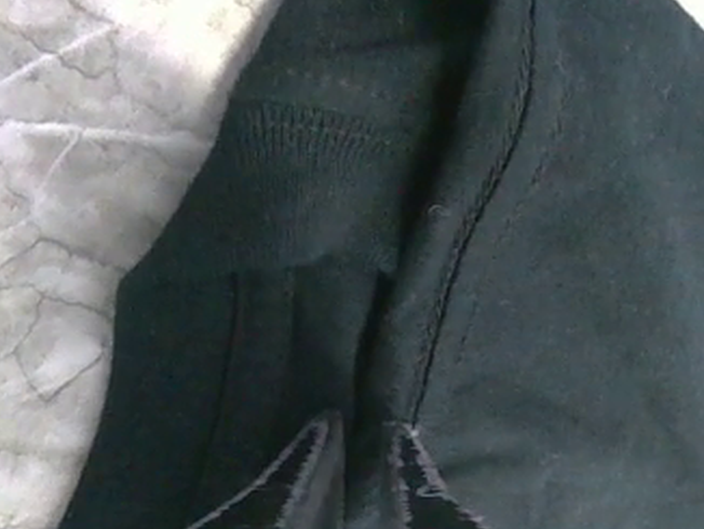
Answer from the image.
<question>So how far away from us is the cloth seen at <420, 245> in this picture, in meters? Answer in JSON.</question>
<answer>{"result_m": 0.133}</answer>
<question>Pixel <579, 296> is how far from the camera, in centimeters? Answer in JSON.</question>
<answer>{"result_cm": 15.4}</answer>
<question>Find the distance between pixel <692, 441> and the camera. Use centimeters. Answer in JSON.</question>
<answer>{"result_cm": 18.6}</answer>
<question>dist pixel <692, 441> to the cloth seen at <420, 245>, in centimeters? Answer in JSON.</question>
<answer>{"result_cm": 9.6}</answer>
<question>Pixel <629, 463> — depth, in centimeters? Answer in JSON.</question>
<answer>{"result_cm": 18.3}</answer>
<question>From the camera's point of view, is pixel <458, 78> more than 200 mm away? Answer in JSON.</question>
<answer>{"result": false}</answer>
